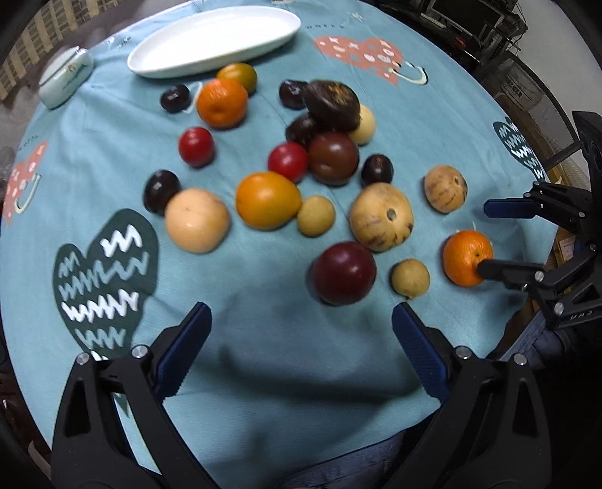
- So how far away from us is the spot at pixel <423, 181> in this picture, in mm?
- Roughly 187 mm from the viewpoint.
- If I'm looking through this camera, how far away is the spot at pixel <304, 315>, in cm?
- 14.2 cm, roughly.
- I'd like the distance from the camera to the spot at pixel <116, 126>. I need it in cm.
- Around 17.4 cm.
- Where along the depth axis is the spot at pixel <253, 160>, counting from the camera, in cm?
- Roughly 17.6 cm from the viewpoint.
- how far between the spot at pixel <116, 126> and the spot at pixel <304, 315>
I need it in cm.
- Roughly 27.5 cm.
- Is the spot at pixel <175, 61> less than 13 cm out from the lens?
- no
